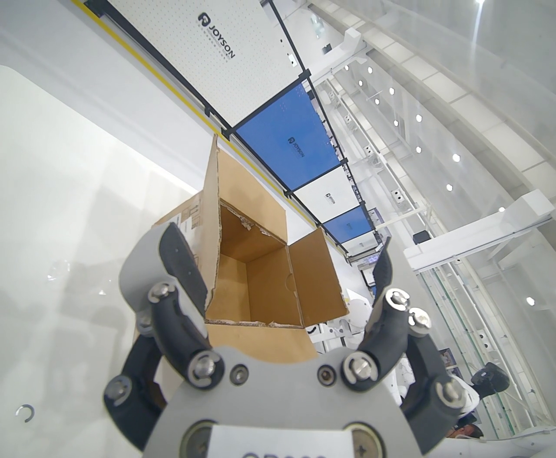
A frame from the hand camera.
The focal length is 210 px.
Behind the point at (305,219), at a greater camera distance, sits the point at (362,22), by 4.3 ft.
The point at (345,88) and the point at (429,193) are 14.3 ft apart.
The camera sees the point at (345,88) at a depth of 22.1 ft.
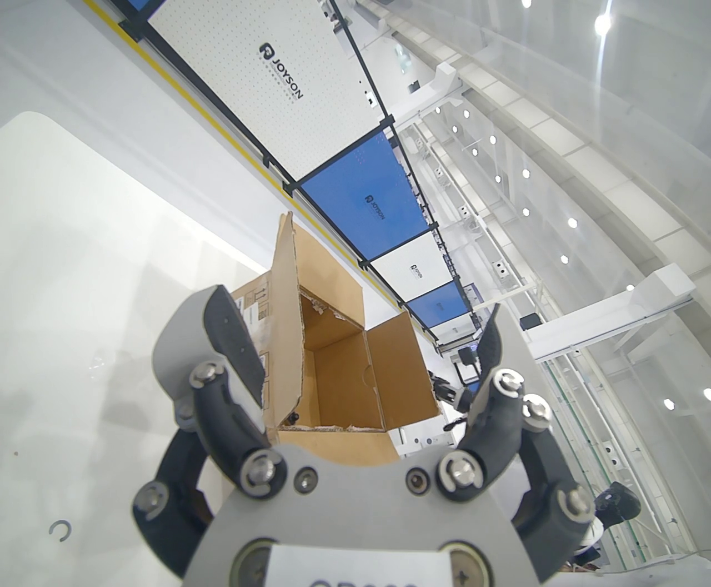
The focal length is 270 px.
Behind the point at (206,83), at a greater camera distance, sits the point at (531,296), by 14.5 ft.
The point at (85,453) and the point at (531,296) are 24.4 ft apart.
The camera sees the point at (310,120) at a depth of 7.2 ft.
